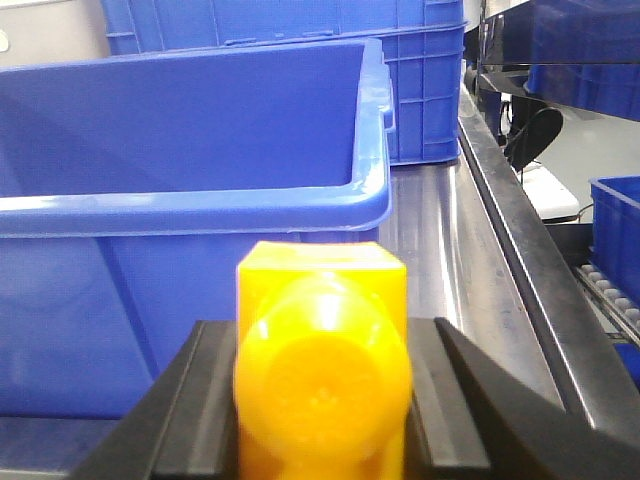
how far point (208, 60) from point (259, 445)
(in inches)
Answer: 19.8in
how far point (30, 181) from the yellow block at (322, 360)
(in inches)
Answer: 25.8in
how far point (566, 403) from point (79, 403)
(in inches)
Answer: 12.1in
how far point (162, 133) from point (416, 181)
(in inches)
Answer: 12.0in
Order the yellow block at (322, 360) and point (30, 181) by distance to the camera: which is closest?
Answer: the yellow block at (322, 360)
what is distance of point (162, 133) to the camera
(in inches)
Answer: 22.4in
